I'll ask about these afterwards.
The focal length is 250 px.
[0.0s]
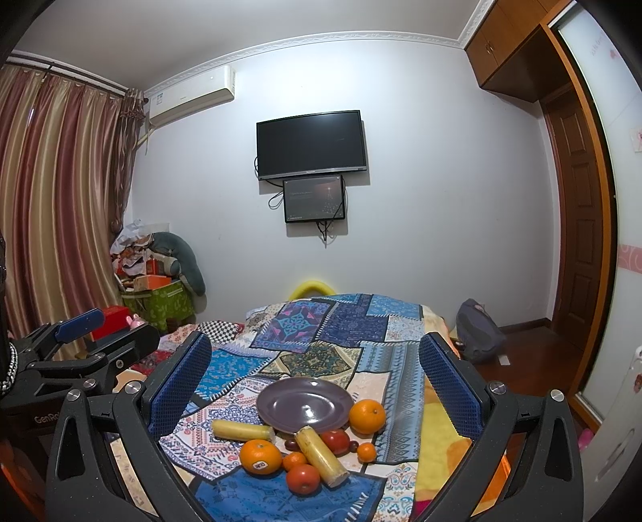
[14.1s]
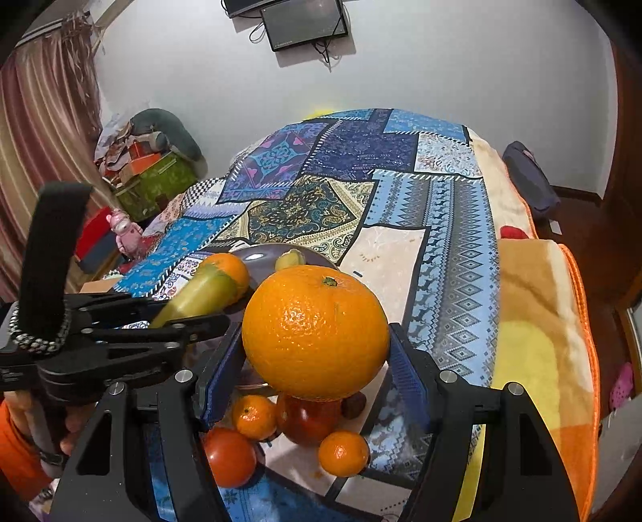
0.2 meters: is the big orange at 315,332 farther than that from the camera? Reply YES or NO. NO
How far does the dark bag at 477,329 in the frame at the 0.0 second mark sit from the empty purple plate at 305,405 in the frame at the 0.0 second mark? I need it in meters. 1.44
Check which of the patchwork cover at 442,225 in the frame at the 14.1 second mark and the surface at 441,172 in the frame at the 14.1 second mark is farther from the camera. surface at 441,172 in the frame at the 14.1 second mark
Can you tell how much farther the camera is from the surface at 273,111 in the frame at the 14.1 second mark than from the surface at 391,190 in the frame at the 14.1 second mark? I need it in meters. 0.85
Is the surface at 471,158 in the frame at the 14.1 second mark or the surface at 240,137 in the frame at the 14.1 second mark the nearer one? surface at 471,158 in the frame at the 14.1 second mark
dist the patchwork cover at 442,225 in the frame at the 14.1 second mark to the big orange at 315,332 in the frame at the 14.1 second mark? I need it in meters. 0.26
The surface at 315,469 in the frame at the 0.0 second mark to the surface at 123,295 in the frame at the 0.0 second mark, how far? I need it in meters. 1.84
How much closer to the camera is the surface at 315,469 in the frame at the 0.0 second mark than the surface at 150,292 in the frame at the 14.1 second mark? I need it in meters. 0.07
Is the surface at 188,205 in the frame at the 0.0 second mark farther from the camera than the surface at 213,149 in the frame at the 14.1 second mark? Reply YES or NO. YES
